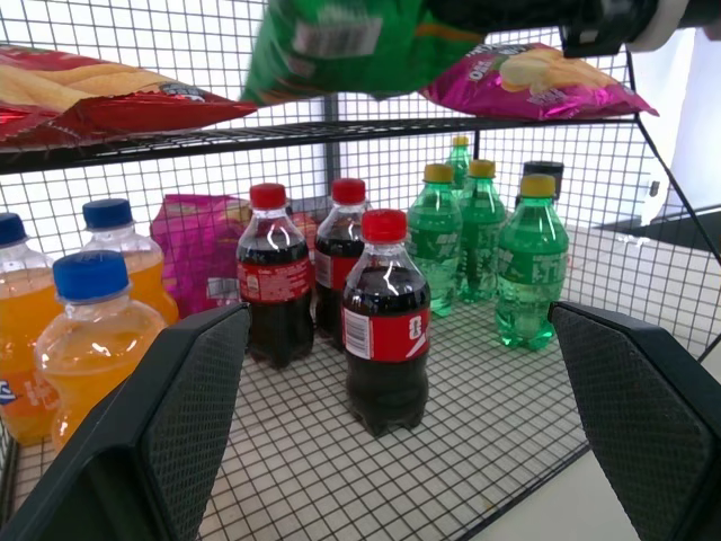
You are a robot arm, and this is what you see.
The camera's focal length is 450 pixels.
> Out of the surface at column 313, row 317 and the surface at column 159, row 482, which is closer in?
The surface at column 159, row 482.
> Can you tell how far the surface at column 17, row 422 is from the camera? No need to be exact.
11 in.
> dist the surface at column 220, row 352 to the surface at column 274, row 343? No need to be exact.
12 in.
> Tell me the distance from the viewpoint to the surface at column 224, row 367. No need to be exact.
3 in.
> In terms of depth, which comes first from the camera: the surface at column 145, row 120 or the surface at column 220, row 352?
The surface at column 220, row 352.
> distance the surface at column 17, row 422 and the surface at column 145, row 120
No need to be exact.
10 in.
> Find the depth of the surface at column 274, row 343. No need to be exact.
15 in.
